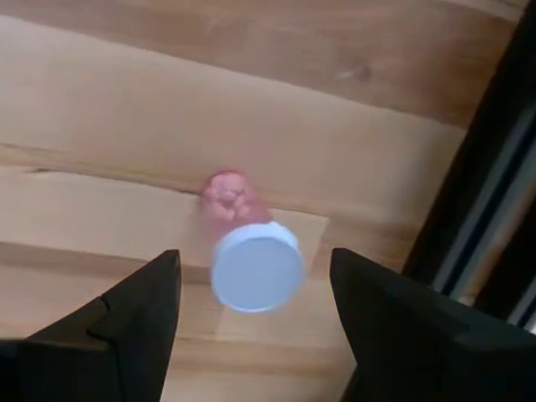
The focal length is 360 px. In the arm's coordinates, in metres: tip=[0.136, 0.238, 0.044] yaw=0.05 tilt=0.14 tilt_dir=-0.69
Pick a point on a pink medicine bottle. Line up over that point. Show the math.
Pink medicine bottle: pixel (247, 257)
Spot straight below the gripper: (262, 262)
Offset right in the image ≈ -0.007 m
Offset up in the image ≈ 0.007 m
Image right, in the arm's axes = (cos(yaw), sin(yaw)) = (cos(0.05), sin(0.05)) = (0.999, 0.050)
Image up, in the arm's axes = (-sin(yaw), cos(yaw)) = (-0.050, 0.999)
Move = offset right × image right + offset up × image up = -0.007 × (0.999, 0.050) + 0.007 × (-0.050, 0.999) = (-0.007, 0.007) m
Goal = tip + move = (0.136, 0.238) + (-0.007, 0.007) = (0.129, 0.245) m
Length of the move = √((-0.007)² + 0.007²) = 0.010 m
Lined up before moving (within 0.02 m)? 0.010 < 0.02, so yes
